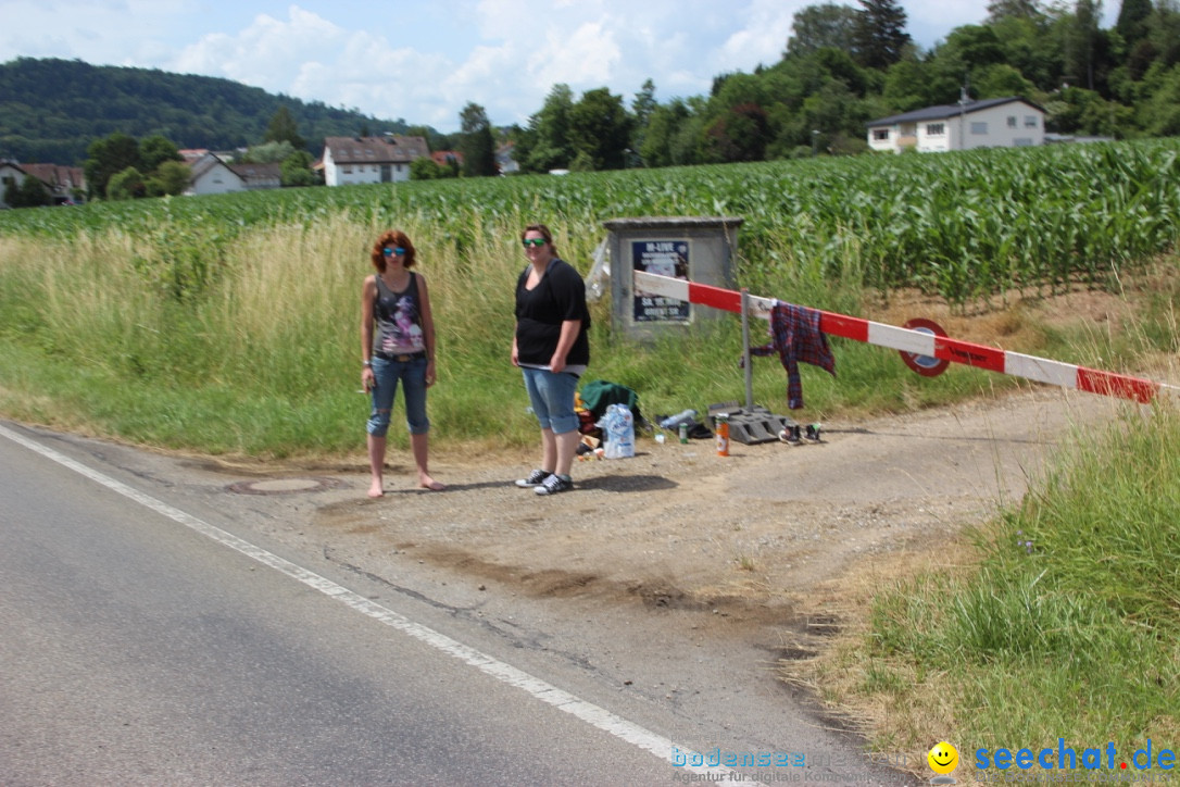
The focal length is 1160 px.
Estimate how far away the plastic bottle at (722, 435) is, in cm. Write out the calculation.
Edges: (721, 413), (723, 456)
Actual span ~ 33.7 cm
Apparent span = sqrt((723 - 721)**2 + (456 - 413)**2) = 43 px
Depth = focal length * actual span / apparent span = 1160 * 33.7 / 43 = 909.1 cm
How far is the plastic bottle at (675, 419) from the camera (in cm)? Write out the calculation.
Edges: (658, 424), (697, 413)
Actual span ~ 34.7 cm
Apparent span = sqrt((697 - 658)**2 + (424 - 413)**2) = 41 px
Depth = focal length * actual span / apparent span = 1160 * 34.7 / 41 = 981.8 cm
